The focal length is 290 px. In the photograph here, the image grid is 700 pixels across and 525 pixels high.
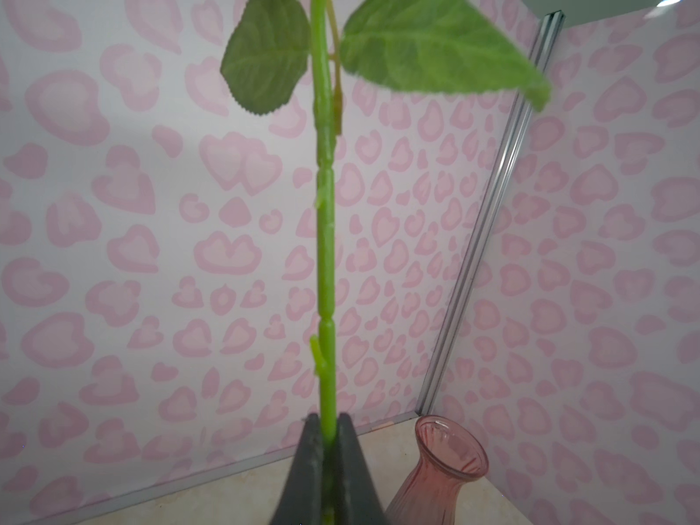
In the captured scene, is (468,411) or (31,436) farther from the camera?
(468,411)

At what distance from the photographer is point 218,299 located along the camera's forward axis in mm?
451

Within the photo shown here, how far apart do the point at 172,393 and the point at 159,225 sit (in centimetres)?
25.2

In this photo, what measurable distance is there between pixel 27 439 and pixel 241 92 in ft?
1.754

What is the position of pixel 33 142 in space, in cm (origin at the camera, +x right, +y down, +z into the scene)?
(-34.2, -12.2, 28.8)

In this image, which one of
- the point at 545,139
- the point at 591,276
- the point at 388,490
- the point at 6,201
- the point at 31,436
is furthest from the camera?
the point at 545,139

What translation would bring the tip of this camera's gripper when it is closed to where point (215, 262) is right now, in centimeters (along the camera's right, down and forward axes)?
(-19.9, -5.1, 34.0)

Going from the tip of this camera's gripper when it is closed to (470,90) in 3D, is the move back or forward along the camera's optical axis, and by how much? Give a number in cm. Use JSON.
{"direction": "back", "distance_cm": 2.7}

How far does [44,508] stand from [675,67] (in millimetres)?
1193

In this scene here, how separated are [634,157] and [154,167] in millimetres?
810

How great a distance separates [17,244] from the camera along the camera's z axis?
299mm

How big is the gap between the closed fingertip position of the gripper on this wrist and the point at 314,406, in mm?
594

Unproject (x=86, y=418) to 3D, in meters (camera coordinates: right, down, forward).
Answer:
(-0.371, 0.206, 0.383)

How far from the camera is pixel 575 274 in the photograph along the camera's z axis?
640 millimetres

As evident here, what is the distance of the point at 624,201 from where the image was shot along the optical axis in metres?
0.595

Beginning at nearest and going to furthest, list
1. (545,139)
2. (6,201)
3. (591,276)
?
(6,201) < (591,276) < (545,139)

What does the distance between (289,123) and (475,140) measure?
0.450 meters

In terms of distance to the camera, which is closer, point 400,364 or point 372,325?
point 372,325

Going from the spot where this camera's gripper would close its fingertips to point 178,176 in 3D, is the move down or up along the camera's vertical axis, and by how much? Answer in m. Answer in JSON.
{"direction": "up", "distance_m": 0.160}

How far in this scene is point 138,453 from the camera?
0.438 meters

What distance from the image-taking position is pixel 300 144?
0.465 m

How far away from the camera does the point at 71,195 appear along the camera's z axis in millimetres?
316

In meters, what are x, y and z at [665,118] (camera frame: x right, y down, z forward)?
(0.546, -0.235, 0.562)

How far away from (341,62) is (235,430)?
609 millimetres

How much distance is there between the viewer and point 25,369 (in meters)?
0.329

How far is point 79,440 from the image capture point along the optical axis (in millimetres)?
384
